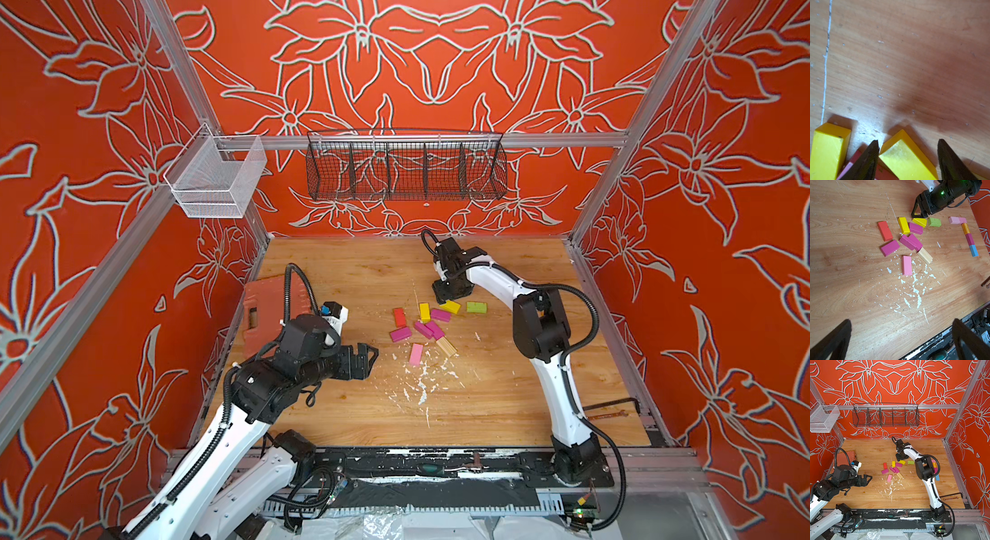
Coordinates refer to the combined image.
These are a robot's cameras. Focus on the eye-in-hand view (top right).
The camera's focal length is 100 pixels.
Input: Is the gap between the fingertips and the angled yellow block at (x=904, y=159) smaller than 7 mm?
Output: No
